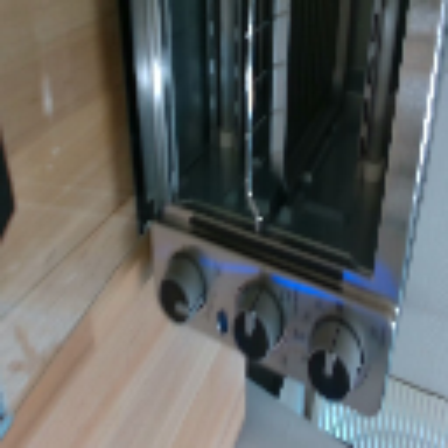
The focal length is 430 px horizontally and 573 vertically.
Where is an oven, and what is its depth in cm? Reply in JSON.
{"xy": [281, 148], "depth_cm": 34.5}
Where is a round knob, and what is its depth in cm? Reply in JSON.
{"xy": [337, 358], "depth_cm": 28.8}
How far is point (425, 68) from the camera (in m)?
0.246
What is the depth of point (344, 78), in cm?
48.5
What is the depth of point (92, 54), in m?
0.298
